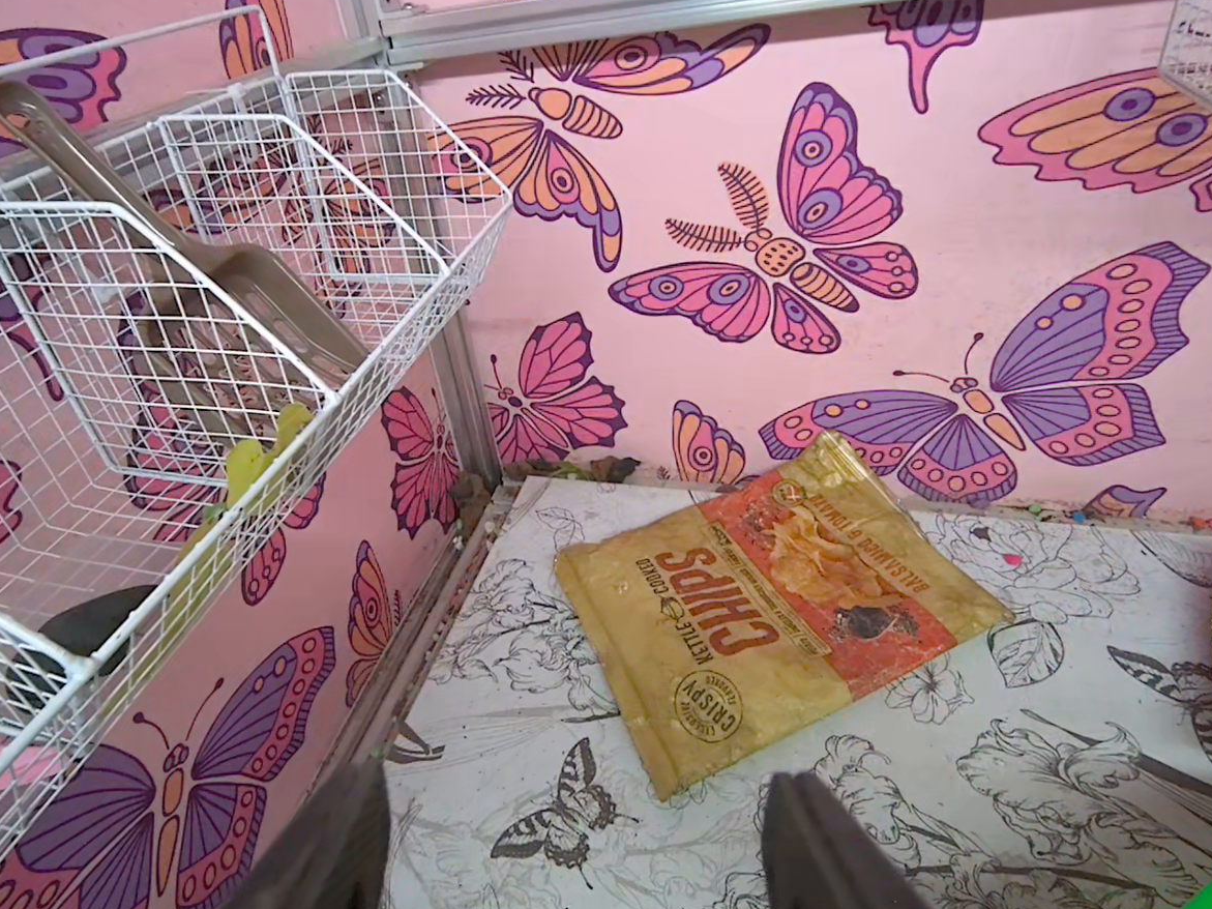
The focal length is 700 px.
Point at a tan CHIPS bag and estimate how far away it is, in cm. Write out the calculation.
Pixel: (751, 612)
Edge pixels: (609, 677), (912, 522)
Apparent size = sqrt((912 - 609)^2 + (677 - 522)^2) = 340 px
Actual size: about 28.0 cm
Distance = focal length * actual size / apparent size = 700 * 28.0 / 340 = 57.6 cm
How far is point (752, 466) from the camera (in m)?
0.658
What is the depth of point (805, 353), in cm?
58.9
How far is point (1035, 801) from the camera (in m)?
0.411
